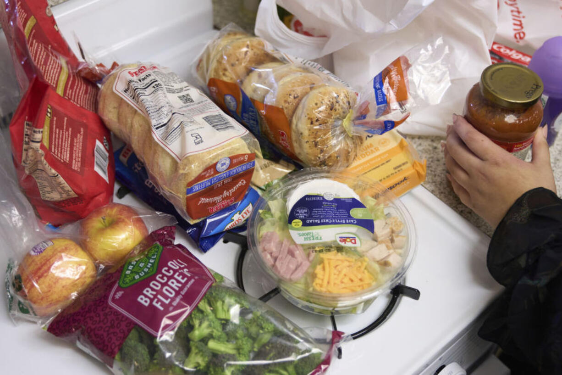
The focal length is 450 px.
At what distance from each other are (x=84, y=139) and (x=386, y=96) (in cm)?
52

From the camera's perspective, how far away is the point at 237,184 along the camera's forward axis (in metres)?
0.74

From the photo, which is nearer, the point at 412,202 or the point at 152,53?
the point at 412,202

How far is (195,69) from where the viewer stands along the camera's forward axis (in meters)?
0.96

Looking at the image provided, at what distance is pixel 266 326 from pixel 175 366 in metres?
0.13

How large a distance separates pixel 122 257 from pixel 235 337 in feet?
0.77

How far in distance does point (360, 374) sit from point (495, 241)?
0.29 metres

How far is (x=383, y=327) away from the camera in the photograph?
693 mm

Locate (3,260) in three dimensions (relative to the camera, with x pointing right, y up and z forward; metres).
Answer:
(-0.44, -0.12, 0.73)

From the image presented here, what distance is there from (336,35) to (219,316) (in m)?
0.62

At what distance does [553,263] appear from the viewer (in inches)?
24.1

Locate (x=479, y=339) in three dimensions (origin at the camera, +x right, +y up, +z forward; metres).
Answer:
(0.35, -0.27, 0.79)

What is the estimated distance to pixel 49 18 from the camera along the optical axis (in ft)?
2.55

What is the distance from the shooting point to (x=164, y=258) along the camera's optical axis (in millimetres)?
649

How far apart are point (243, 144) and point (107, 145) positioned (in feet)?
0.89

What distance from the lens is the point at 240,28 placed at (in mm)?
1021

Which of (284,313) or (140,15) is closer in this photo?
(284,313)

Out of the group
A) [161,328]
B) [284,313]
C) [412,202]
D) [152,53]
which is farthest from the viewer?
[152,53]

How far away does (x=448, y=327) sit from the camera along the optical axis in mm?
695

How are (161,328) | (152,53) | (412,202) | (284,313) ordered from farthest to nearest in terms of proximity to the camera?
(152,53), (412,202), (284,313), (161,328)

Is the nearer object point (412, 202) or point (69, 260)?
point (69, 260)

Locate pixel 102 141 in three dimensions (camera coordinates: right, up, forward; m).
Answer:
(-0.32, 0.08, 0.81)

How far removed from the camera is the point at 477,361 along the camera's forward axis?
855mm
